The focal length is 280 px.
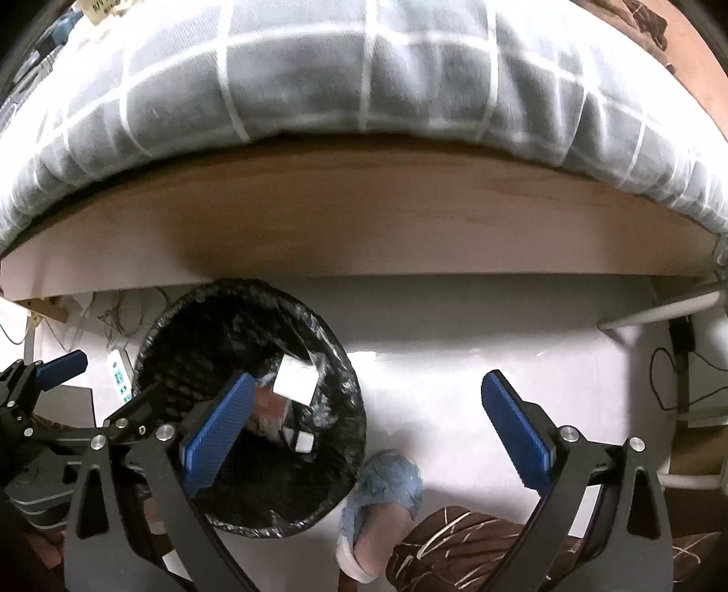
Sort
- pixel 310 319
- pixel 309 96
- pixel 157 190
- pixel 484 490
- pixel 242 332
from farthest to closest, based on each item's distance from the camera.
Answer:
pixel 484 490 > pixel 242 332 > pixel 310 319 > pixel 157 190 > pixel 309 96

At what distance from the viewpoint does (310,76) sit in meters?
0.070

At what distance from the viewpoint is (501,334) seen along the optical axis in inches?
20.30

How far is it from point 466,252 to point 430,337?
11.88 inches

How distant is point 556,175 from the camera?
5.06 inches

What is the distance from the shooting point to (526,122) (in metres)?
0.084

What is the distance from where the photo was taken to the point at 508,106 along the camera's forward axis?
79 millimetres

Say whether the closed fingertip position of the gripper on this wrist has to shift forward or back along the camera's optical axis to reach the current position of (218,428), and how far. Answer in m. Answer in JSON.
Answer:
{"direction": "back", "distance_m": 0.054}

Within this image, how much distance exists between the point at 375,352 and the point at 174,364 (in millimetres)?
341

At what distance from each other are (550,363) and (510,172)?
520mm

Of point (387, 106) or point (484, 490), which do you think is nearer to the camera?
point (387, 106)

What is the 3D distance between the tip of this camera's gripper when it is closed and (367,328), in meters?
0.392

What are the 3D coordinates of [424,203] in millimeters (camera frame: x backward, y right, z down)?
(-167, 34, -59)

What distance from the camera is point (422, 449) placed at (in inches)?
17.77

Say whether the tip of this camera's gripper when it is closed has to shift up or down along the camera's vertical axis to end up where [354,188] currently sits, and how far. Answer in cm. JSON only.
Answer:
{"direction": "up", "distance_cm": 9.8}

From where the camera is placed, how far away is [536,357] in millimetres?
502

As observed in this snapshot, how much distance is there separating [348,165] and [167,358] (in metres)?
0.314

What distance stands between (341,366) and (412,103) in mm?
218

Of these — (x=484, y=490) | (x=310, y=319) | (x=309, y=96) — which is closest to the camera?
(x=309, y=96)

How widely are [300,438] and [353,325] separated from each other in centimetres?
22.7

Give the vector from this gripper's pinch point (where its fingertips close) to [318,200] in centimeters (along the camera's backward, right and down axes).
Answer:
(-3.1, -3.3, -9.5)

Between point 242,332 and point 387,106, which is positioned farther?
point 242,332

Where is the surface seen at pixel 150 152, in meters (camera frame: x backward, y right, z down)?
(-0.082, -0.096, -0.063)

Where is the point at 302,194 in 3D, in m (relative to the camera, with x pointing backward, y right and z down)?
(-0.153, -0.040, -0.060)

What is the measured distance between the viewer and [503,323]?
52.3cm

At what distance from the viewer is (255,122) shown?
83 mm
